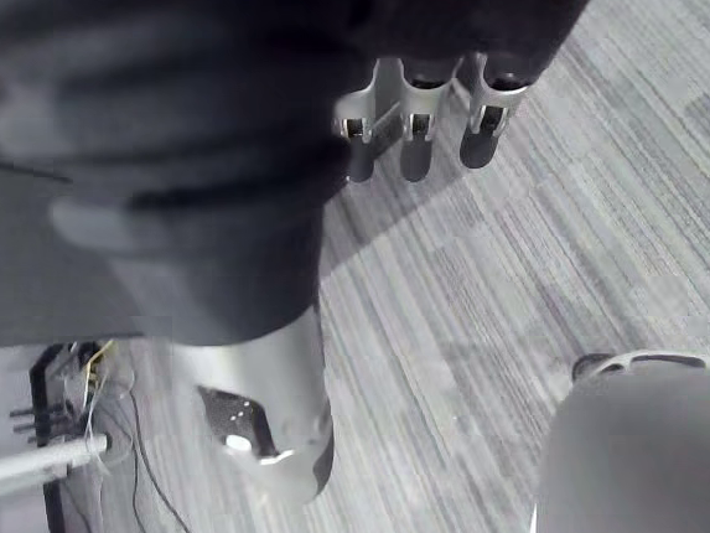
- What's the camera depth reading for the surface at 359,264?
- Roughly 759 millimetres
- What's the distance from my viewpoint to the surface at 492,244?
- Roughly 617 millimetres
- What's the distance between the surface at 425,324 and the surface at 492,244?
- Roughly 181 millimetres
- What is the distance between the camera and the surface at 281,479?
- Roughly 71 millimetres
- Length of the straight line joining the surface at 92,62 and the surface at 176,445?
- Roughly 1212 millimetres
